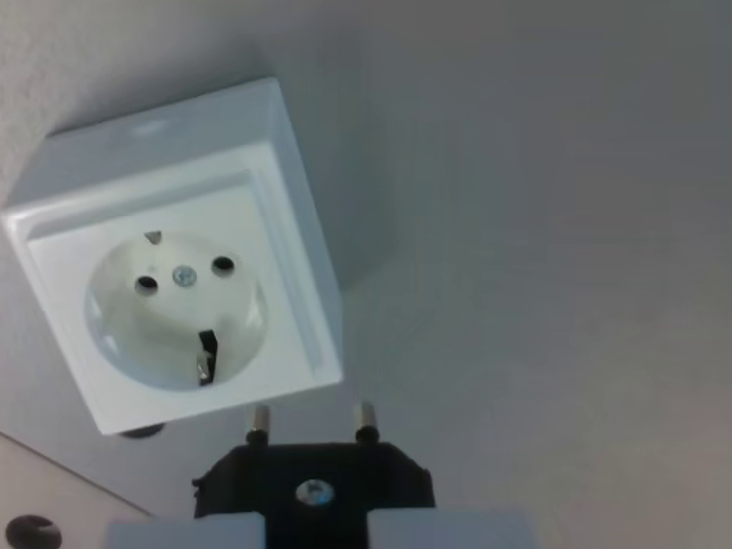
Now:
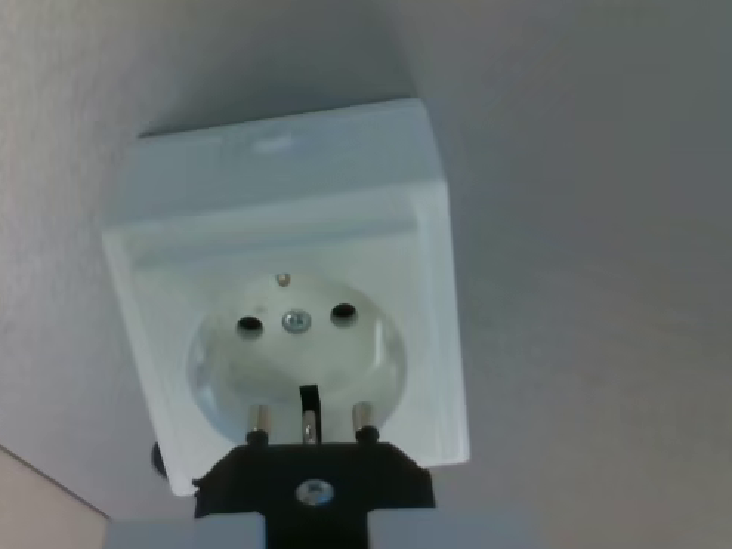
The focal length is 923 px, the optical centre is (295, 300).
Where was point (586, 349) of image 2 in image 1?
[463, 282]
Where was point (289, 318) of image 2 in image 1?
[178, 274]
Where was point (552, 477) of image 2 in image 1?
[457, 400]
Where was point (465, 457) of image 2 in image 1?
[337, 380]
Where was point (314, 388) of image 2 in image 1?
[210, 333]
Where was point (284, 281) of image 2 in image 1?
[155, 239]
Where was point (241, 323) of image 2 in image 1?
[139, 282]
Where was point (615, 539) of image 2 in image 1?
[525, 451]
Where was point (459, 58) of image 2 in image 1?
[302, 40]
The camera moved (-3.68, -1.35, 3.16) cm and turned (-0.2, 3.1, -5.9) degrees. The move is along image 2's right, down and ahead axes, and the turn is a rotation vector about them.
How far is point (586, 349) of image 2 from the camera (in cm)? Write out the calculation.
Match in image 1: (463, 282)
Lens distortion: small
Corrected for the turn = (463, 282) rotated by (0.2, -3.1, 5.9) degrees = (413, 294)
Shift in x = 413 - 586 = -173 px
Pixels from centre = 413 - 295 = 118 px
Depth = (focal length * move right - pixels from centre * move ahead) / shift = (923 * (-3.68) - 118 * 3.16) / (-173) = (-3396.64 - 372.88) / (-173) = -3769.52 / (-173) = 21.8 cm
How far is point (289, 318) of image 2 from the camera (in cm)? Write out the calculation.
Match in image 1: (178, 274)
Lens distortion: small
Corrected for the turn = (178, 274) rotated by (0.2, -3.1, 5.9) degrees = (130, 256)
Shift in x = 130 - 289 = -159 px
Pixels from centre = 130 - 295 = -165 px
Depth = (focal length * move right - pixels from centre * move ahead) / shift = (923 * (-3.68) - (-165) * 3.16) / (-159) = (-3396.64 - (-521.4)) / (-159) = -2875.24 / (-159) = 18.1 cm
